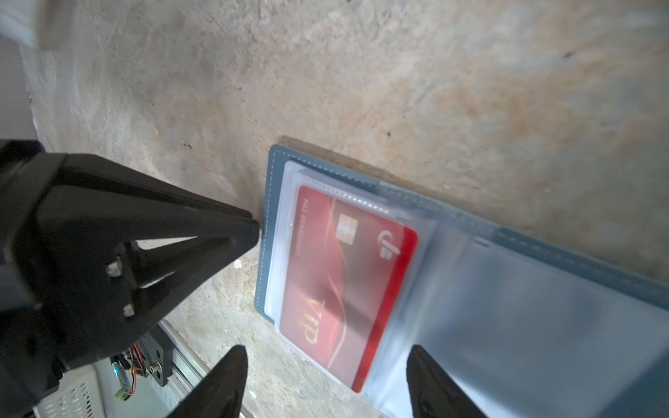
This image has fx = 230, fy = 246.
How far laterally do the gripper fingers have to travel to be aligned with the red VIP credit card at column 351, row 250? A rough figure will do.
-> 14 millimetres to the right
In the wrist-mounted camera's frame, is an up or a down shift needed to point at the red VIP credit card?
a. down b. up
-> b.
